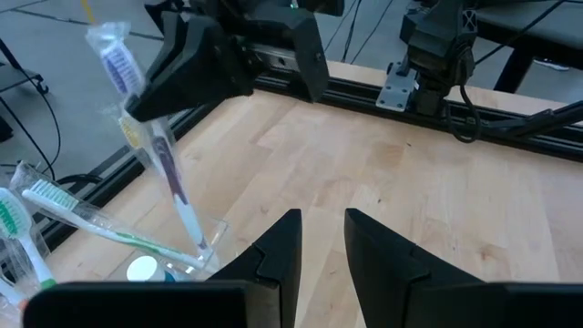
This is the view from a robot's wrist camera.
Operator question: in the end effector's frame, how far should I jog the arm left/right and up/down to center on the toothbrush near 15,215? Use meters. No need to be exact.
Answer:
0.18 meters left, 0.03 meters down
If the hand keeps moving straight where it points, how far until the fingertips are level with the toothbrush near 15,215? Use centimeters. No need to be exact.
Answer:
about 6 centimeters
